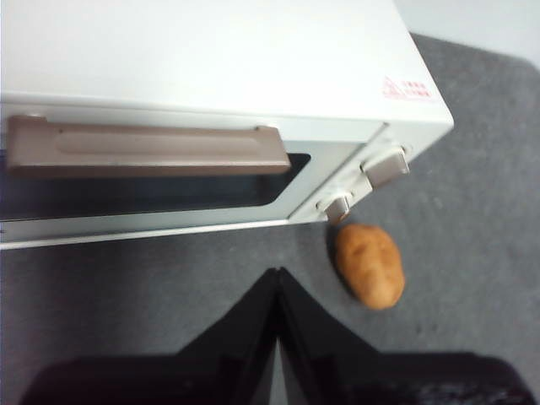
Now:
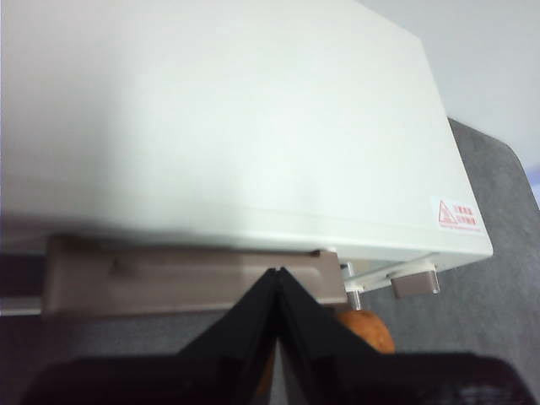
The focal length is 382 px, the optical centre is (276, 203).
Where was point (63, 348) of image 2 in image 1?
[87, 277]
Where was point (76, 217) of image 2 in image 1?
[20, 93]
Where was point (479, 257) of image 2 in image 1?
[440, 129]
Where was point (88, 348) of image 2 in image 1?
[109, 276]
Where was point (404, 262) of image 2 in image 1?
[366, 144]
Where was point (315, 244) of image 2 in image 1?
[252, 119]
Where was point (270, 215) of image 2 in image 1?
[198, 91]
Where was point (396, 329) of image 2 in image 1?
[410, 245]
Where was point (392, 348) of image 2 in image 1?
[397, 253]
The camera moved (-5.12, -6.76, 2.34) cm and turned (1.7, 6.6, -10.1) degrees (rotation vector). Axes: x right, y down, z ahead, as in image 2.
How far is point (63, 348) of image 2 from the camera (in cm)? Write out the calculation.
Match in image 1: (87, 277)
Lens distortion: small
Corrected for the turn = (87, 277) rotated by (-1.7, -6.6, 10.1) degrees = (15, 253)
Parallax in y = 253 - 348 = -95 px
Pixels from centre = 253 - 203 = 50 px
Depth = (focal length * move down - pixels from centre * move ahead) / parallax = (382 * (-6.76) - 50 * 2.34) / (-95) = (-2582.32 - 117) / (-95) = -2699.32 / (-95) = 28.4 cm
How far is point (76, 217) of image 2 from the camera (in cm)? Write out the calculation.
Match in image 1: (20, 93)
Lens distortion: small
Corrected for the turn = (20, 93) rotated by (-1.7, -6.6, 10.1) degrees = (-21, 46)
Parallax in y = 46 - 217 = -171 px
Pixels from centre = 46 - 203 = -157 px
Depth = (focal length * move down - pixels from centre * move ahead) / parallax = (382 * (-6.76) - (-157) * 2.34) / (-171) = (-2582.32 - (-367.38)) / (-171) = -2214.94 / (-171) = 13.0 cm
